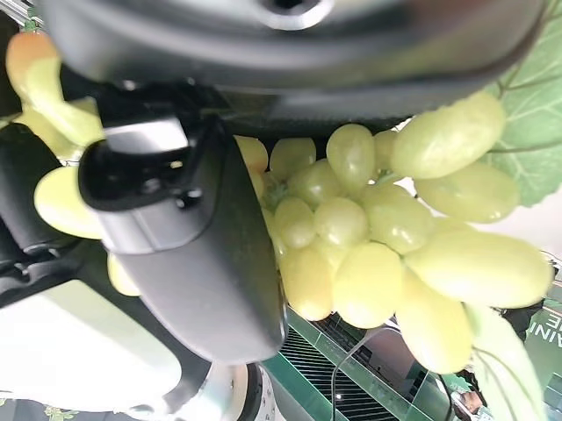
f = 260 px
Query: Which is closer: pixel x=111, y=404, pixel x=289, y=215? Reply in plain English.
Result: The nearer one is pixel x=289, y=215.
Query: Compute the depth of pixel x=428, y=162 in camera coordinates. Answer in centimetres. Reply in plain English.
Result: The camera is 8.5 cm from pixel x=428, y=162.
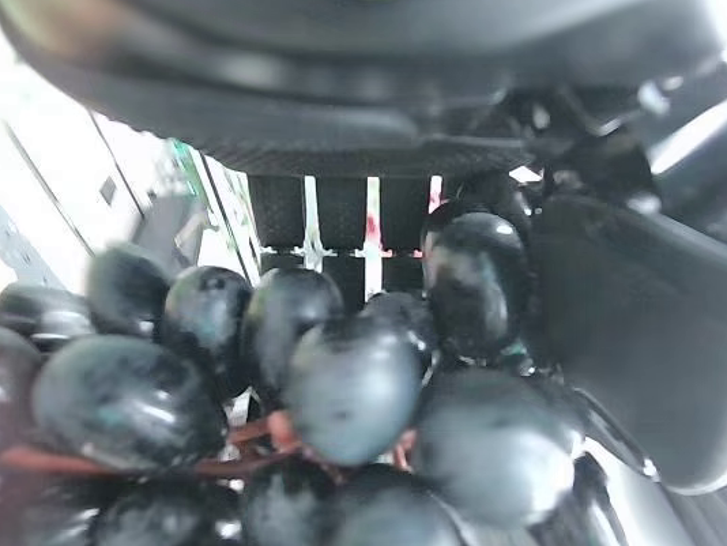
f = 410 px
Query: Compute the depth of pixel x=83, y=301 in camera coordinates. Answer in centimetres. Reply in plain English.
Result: The camera is 7.4 cm from pixel x=83, y=301.
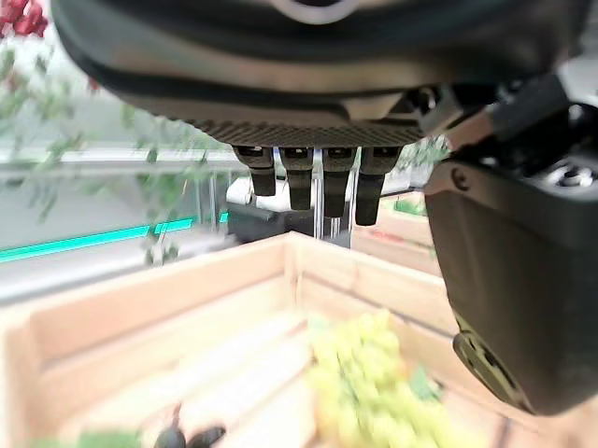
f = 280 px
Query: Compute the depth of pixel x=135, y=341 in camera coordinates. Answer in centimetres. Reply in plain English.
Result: The camera is 31.5 cm from pixel x=135, y=341.
